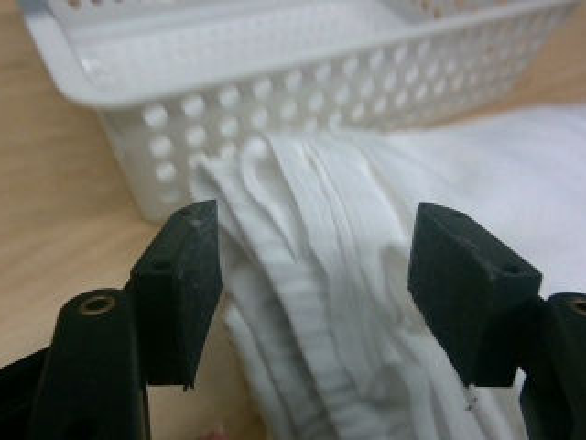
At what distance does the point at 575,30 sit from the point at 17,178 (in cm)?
46.4

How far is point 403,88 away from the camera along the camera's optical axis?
222mm

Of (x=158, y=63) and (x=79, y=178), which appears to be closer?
(x=79, y=178)

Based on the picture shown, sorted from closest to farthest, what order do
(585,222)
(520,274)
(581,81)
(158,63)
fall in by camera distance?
(520,274) < (585,222) < (158,63) < (581,81)

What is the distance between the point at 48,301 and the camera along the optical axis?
16.9 centimetres

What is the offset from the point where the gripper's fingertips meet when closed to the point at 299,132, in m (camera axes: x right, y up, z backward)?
(-0.003, 0.051, -0.085)

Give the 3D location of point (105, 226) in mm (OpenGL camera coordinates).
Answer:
(-93, -3, -194)

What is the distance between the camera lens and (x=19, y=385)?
61 millimetres

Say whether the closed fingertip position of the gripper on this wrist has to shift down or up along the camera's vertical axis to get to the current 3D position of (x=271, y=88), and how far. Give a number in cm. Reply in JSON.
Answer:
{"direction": "up", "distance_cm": 6.4}

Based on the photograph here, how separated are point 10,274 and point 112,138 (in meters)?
0.082

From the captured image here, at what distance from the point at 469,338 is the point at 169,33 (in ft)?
0.999

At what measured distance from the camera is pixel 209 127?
0.170m

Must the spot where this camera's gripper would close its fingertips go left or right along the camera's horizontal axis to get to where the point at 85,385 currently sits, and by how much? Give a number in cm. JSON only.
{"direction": "left", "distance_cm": 3.4}

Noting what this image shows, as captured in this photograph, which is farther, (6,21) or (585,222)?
(6,21)

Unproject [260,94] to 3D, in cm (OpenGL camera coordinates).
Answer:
(-1.4, 5.4, -17.1)

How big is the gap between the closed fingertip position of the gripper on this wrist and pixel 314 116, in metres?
0.106

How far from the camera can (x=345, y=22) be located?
0.335m

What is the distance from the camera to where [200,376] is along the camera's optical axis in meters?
0.159

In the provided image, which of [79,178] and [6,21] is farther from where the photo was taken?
[6,21]

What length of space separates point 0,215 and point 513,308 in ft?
0.723

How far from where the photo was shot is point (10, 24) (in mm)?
285

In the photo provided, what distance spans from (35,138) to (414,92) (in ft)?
0.724

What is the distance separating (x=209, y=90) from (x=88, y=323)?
0.375ft

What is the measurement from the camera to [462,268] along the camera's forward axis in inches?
3.24

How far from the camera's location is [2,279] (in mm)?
173

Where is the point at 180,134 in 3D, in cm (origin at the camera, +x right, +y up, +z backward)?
(-4.7, 3.6, -16.4)

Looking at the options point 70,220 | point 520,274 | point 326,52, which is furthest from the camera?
point 70,220
